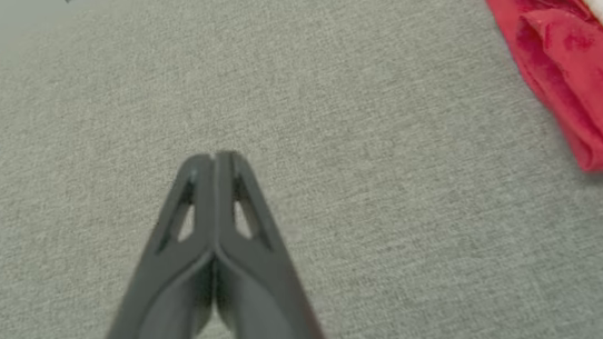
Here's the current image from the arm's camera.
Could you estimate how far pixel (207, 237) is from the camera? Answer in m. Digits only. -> 0.081
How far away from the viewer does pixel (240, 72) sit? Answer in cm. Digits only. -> 27.6
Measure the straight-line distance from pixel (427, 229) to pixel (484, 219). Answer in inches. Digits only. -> 0.7
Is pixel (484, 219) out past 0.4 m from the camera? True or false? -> false
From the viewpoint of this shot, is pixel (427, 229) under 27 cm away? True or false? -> true
